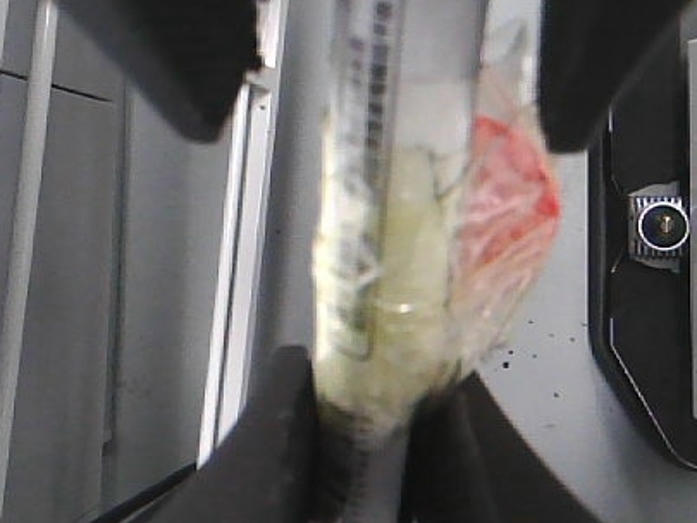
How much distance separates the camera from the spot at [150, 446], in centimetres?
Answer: The spot at [150, 446] sits about 115.3 centimetres away.
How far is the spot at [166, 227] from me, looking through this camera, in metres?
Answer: It's 1.143 metres away.
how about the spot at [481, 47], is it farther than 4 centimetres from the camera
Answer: Yes
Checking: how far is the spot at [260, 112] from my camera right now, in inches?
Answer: Roughly 26.8 inches.
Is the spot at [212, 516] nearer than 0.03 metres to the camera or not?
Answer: No
